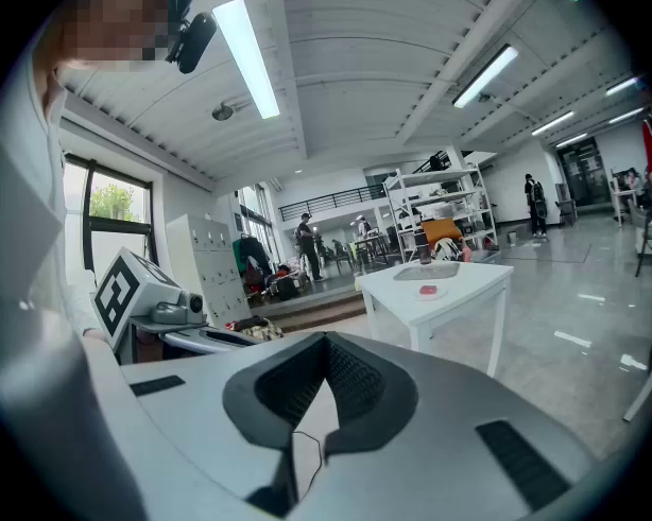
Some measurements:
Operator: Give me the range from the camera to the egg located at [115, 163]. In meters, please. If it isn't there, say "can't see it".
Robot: can't see it
Operator: which is nearer, the spot at [294, 276] or the table located at [467, 280]
If it isn't there, say "can't see it".
Robot: The nearer one is the table located at [467, 280].
